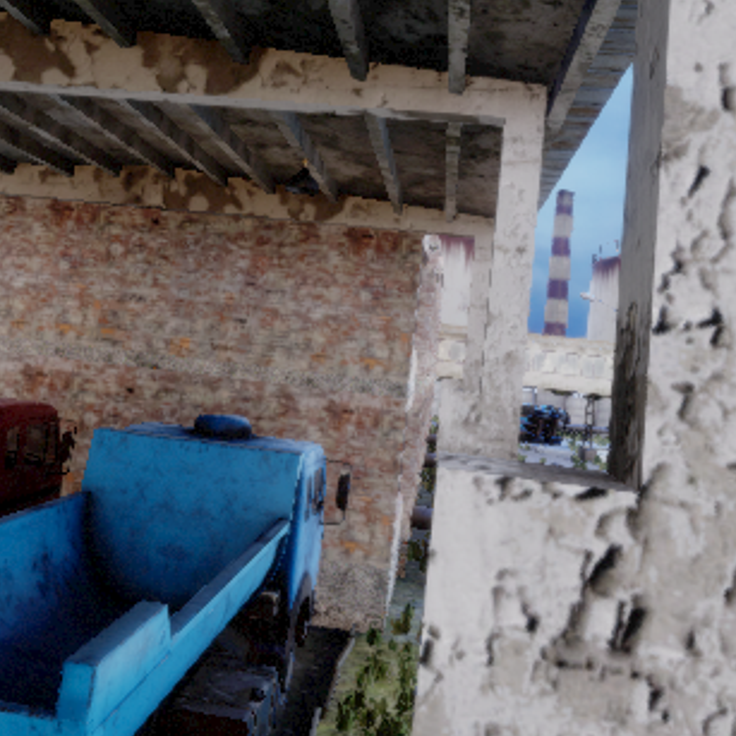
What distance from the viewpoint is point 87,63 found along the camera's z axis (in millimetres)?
7801

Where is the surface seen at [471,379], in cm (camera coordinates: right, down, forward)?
(190, 14, 1438)

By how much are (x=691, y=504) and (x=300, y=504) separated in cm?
948

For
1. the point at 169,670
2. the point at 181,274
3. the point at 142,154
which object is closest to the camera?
the point at 169,670

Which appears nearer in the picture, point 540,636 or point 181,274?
point 540,636

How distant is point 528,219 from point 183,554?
606 centimetres

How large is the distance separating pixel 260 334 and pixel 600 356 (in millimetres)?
40577

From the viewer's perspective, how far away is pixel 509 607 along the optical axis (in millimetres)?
1484

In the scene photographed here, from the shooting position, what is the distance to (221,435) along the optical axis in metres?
11.2

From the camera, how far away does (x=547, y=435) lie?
62.8 metres

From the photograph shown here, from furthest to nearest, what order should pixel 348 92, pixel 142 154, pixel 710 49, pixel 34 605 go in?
1. pixel 142 154
2. pixel 34 605
3. pixel 348 92
4. pixel 710 49

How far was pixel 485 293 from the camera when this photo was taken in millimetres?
14346

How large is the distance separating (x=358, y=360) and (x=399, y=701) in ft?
19.5

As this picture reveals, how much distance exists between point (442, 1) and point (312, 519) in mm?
7778

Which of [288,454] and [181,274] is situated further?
[181,274]

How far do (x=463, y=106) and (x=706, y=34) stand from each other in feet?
20.7

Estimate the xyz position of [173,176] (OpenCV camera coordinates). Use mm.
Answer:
(-3894, -3876, 14908)

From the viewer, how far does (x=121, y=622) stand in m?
5.06

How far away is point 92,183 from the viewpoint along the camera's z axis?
15078mm

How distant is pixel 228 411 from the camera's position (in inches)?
614

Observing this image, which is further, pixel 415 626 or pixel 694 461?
pixel 415 626

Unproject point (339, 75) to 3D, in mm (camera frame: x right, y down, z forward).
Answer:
(-298, -3026, 7543)

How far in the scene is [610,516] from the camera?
1465 millimetres
